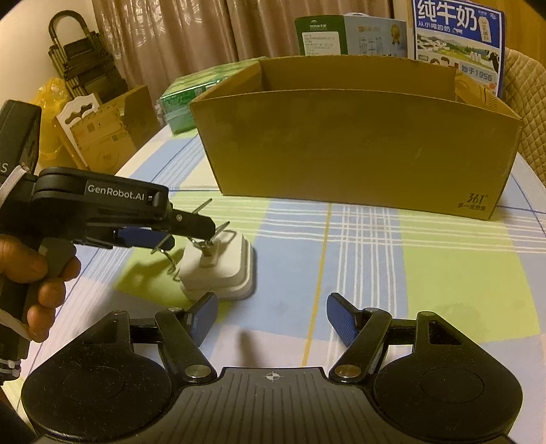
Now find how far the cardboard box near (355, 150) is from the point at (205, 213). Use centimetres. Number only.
18.6
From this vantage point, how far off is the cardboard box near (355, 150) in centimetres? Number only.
21.8
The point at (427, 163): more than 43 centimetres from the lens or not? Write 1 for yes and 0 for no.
0
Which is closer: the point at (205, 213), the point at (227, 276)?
point at (227, 276)
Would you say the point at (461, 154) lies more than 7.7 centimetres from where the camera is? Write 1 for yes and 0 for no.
1
